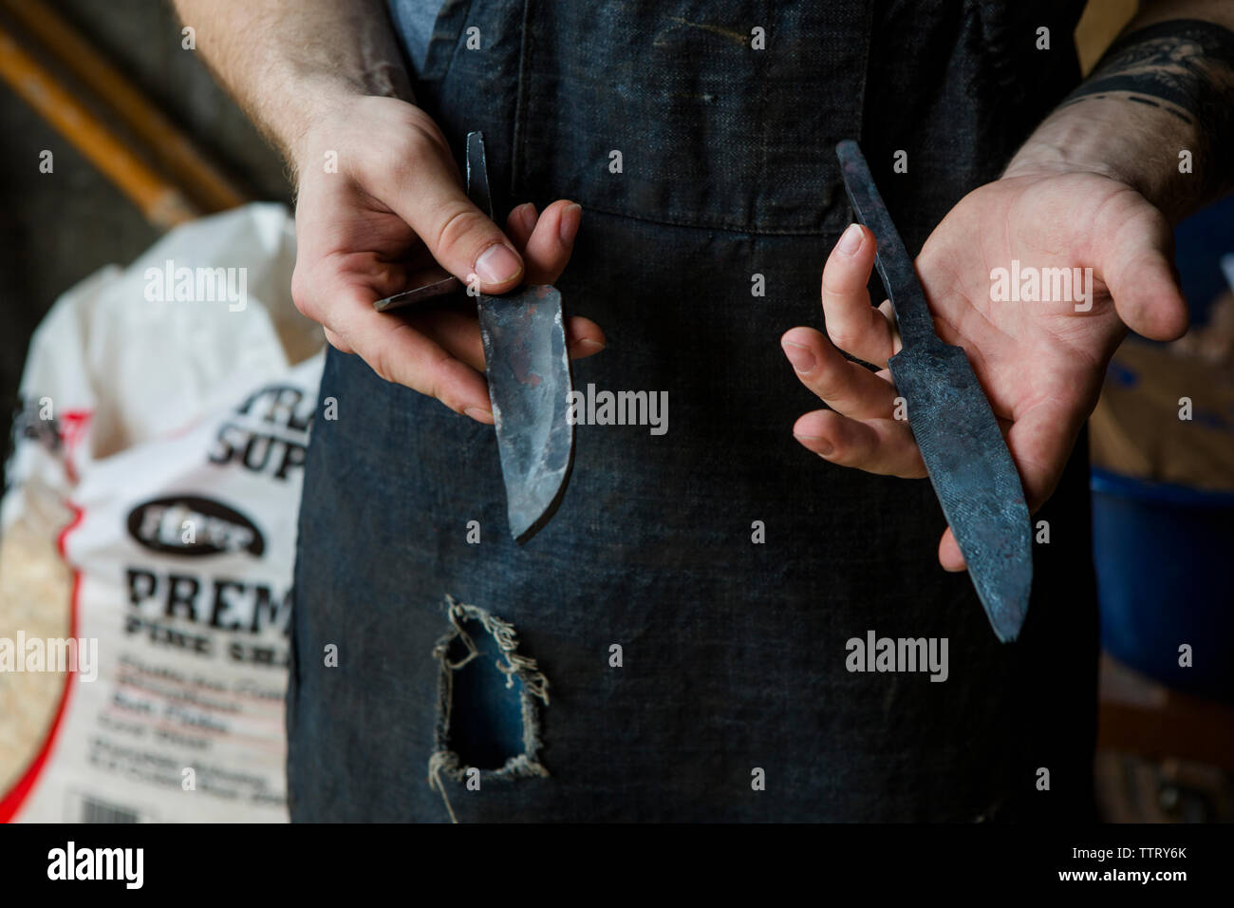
The z-distance from the camera to the knife tang located at (888, 249) is 659 mm.
Along the optical axis, the point at (806, 742) is offset behind the forged knife blade located at (950, 425) by 121 mm.
The estimated depth of the point at (1078, 212) from the camera is 623 mm.
